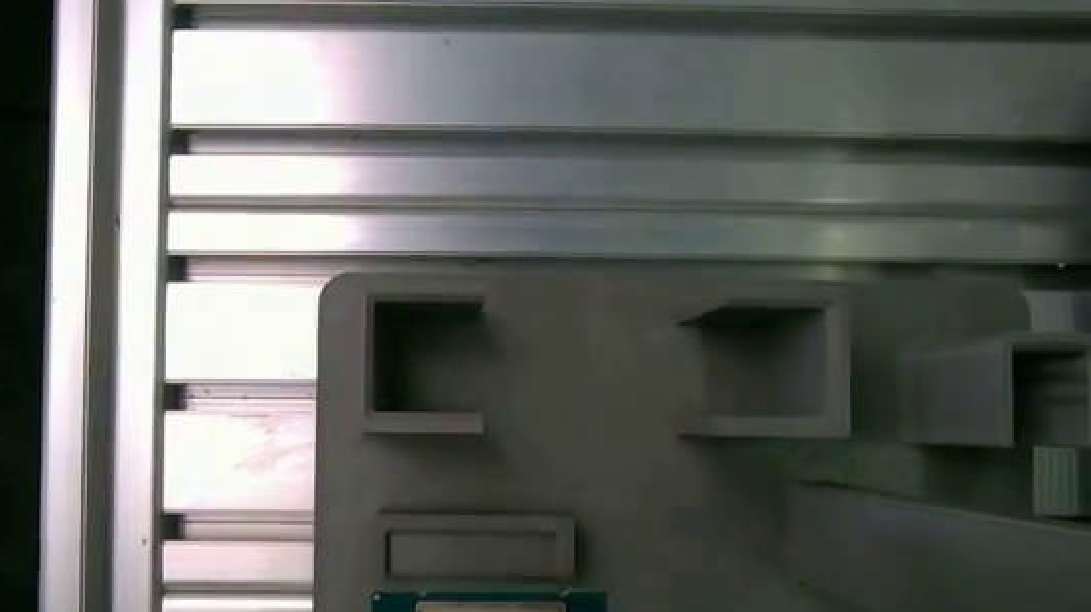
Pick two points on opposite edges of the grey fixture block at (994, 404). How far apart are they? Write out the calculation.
Actual size ≈ 2.8 cm
Edge pixels: (994, 339), (994, 446)
Size in the image = 446 - 339 = 107 px
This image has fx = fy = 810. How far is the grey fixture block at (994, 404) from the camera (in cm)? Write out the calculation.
Distance from the camera = focal length · actual size / size in the image = 810 · 2.8 / 107 = 21.2 cm
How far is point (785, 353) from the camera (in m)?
0.230
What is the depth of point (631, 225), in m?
0.251
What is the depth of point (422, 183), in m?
0.251
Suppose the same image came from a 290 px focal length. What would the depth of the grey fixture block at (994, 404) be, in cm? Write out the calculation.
Distance from the camera = focal length · actual size / size in the image = 290 · 2.8 / 107 = 7.6 cm
